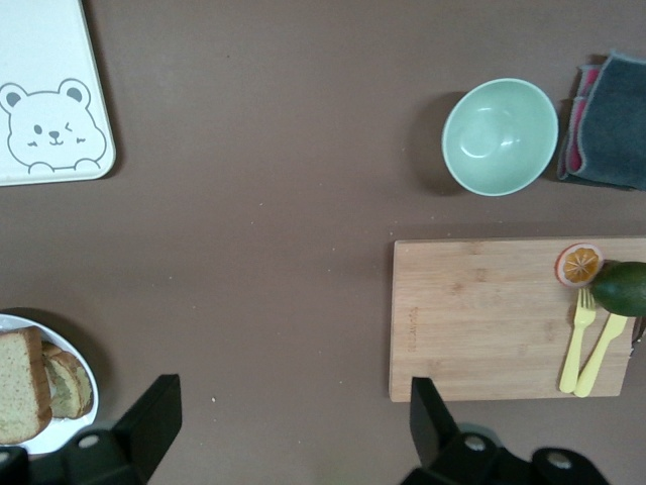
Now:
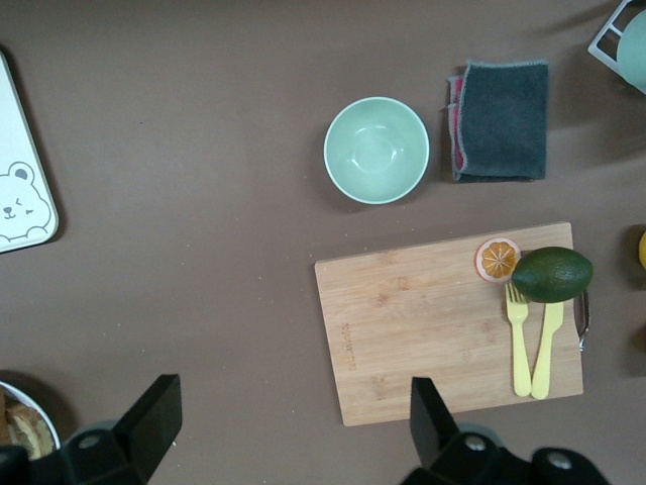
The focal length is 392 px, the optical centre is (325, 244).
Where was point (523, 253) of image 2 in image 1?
[607, 262]
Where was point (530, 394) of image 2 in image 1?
[573, 391]
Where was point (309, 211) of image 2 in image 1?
[399, 187]
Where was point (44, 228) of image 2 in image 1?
[97, 162]
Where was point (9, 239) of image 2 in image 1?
[53, 169]
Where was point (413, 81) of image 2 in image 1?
[542, 63]
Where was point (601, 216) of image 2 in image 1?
out of view
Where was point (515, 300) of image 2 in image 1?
[585, 306]
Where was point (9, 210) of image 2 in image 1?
[56, 135]
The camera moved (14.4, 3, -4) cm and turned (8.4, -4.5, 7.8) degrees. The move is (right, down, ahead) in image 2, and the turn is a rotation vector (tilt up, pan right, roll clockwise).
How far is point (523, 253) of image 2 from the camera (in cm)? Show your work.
Match in image 1: (607, 262)
Lens distortion: small
Corrected for the turn = (607, 262) rotated by (-8.4, 4.5, -7.8) degrees = (664, 279)
Parallax in x = 664 - 523 = 141 px
Pixels from centre = 664 - 325 = 339 px
Depth = (focal length * move right - pixels from centre * move ahead) / parallax = (392 * 14.4 - 339 * (-4)) / 141 = (5644.8 - (-1356)) / 141 = 7000.8 / 141 = 49.7 cm
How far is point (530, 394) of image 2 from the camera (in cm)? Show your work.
Match in image 1: (573, 391)
Lens distortion: small
Corrected for the turn = (573, 391) rotated by (-8.4, 4.5, -7.8) degrees = (662, 429)
Parallax in x = 662 - 530 = 132 px
Pixels from centre = 662 - 325 = 337 px
Depth = (focal length * move right - pixels from centre * move ahead) / parallax = (392 * 14.4 - 337 * (-4)) / 132 = (5644.8 - (-1348)) / 132 = 6992.8 / 132 = 53.0 cm
